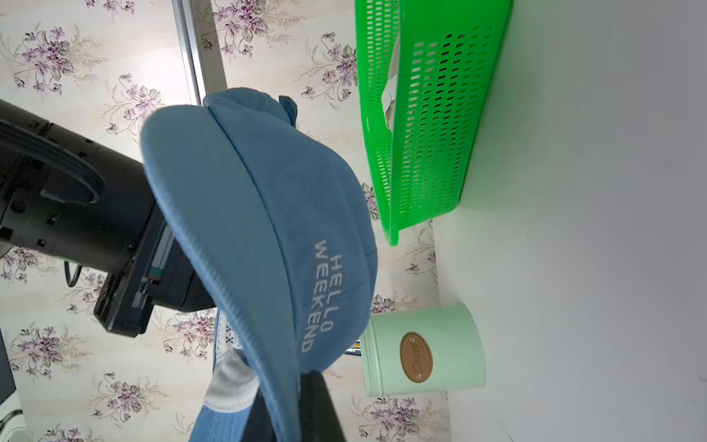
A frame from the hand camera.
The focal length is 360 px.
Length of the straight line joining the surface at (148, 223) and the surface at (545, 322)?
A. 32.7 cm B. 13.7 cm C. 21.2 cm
A
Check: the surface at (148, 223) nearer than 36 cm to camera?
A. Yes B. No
A
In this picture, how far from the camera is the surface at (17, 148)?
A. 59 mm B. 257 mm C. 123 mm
C
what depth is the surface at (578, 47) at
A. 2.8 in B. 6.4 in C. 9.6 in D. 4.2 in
C
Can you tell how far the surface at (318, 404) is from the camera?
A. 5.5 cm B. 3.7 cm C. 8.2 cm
C
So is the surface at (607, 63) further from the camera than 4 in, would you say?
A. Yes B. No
A
